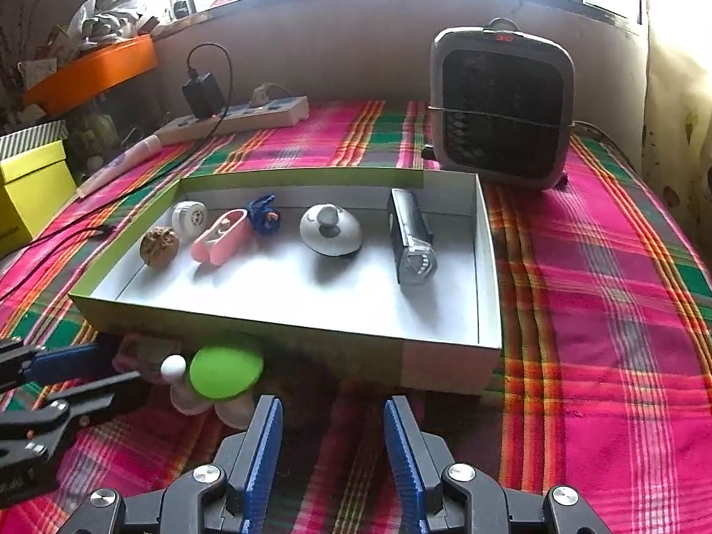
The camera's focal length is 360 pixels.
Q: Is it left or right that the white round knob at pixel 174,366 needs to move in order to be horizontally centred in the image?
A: right
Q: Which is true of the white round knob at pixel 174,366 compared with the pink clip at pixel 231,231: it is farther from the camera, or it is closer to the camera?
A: closer
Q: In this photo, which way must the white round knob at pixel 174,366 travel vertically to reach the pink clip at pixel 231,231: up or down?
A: up
